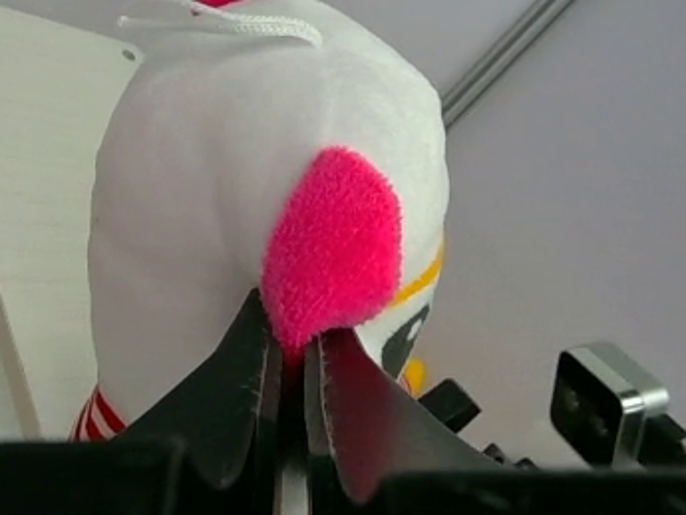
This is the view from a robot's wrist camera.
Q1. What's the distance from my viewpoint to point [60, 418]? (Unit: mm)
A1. 375 mm

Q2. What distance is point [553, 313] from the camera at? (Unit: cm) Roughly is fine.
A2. 103 cm

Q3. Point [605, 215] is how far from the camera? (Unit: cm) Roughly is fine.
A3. 98 cm

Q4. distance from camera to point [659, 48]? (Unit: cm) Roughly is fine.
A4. 95 cm

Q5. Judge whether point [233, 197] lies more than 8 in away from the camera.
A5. no

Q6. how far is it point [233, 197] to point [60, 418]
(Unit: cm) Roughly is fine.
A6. 28 cm

